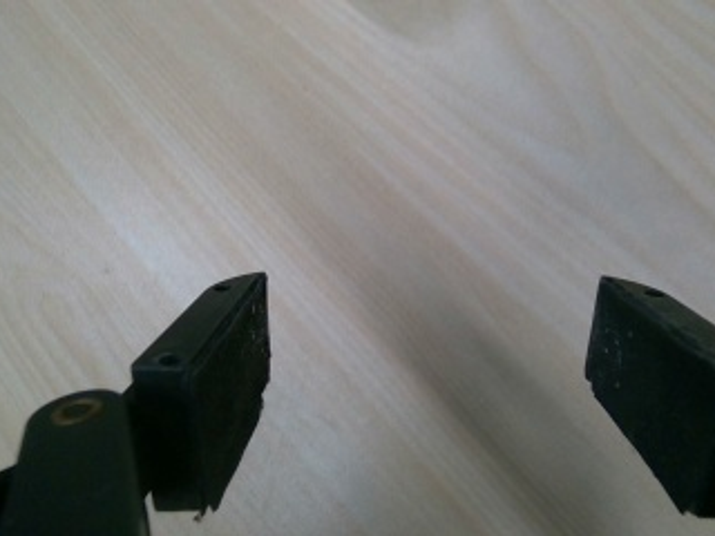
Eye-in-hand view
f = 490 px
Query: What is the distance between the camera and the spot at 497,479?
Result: 14.6 cm
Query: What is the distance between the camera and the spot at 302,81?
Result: 17.0 cm
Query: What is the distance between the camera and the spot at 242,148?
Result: 17.1 cm
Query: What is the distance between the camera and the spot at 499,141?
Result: 15.6 cm
